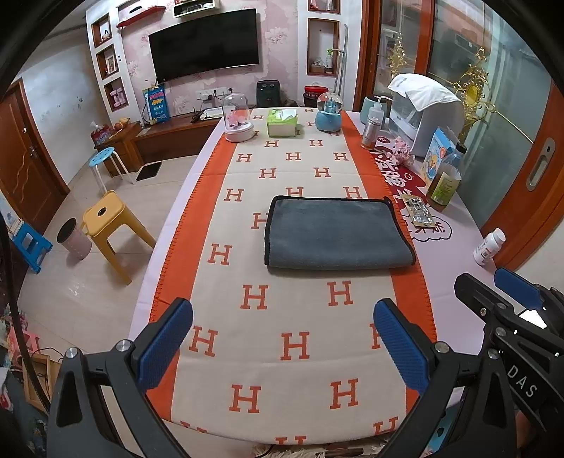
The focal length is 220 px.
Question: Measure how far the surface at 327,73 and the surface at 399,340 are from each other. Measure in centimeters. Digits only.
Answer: 228.2

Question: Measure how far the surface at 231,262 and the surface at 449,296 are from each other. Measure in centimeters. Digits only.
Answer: 46.1

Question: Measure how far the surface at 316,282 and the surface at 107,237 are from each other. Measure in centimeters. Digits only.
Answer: 118.5

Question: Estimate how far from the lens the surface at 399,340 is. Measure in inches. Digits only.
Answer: 3.1

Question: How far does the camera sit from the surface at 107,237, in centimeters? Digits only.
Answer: 93.8

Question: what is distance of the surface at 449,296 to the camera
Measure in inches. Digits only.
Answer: 13.4

